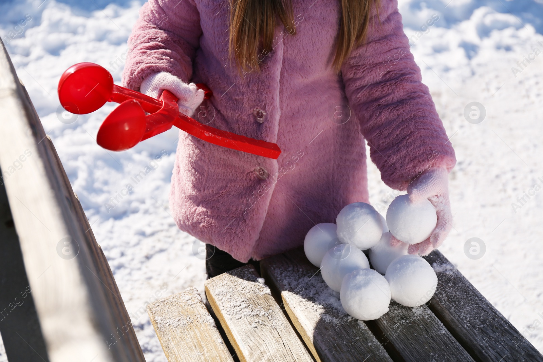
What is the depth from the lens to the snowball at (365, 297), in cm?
85.7
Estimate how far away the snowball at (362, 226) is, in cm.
94.2
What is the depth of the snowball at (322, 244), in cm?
98.7
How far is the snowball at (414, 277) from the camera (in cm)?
87.7
